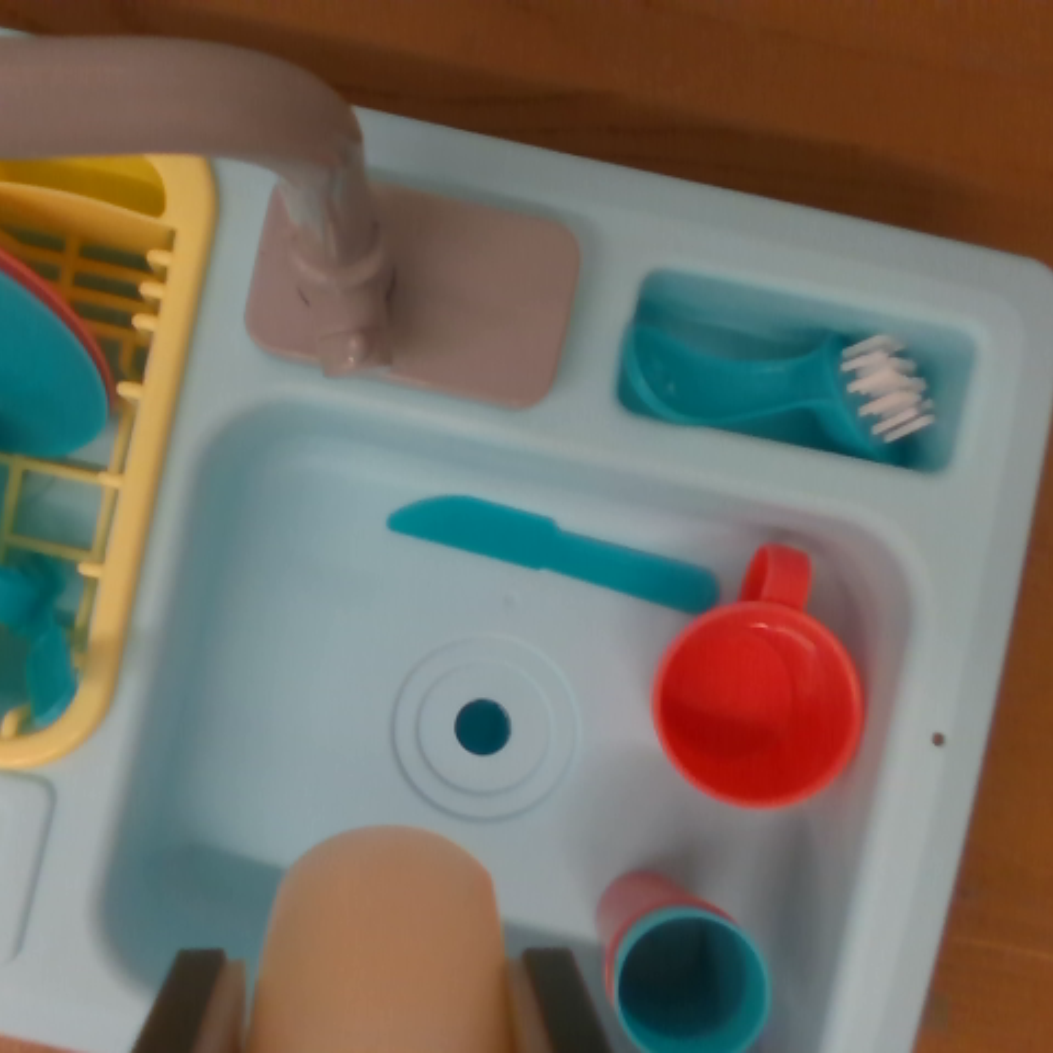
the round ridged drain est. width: 5.8 centimetres
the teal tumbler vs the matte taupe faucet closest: The matte taupe faucet
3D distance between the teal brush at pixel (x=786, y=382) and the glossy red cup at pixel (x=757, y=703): 10.5 centimetres
